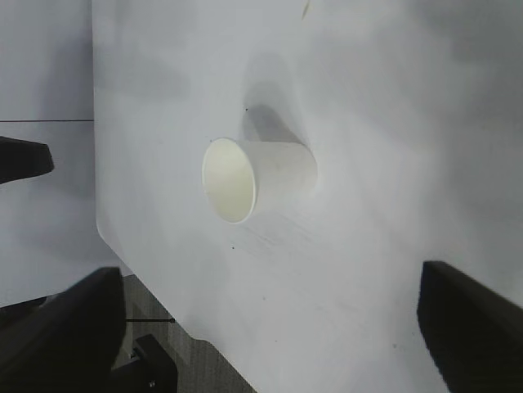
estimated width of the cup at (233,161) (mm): 56
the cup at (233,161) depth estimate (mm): 332
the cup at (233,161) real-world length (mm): 90
